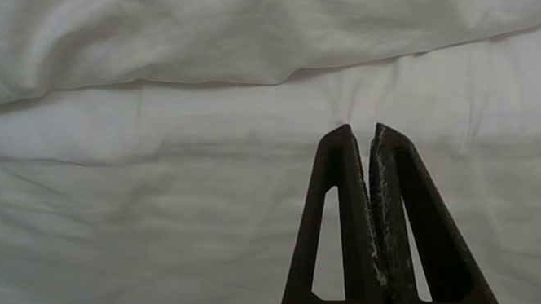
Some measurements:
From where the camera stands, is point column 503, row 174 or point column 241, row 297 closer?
point column 503, row 174
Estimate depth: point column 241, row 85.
31.6 centimeters
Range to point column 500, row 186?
31.1 centimeters
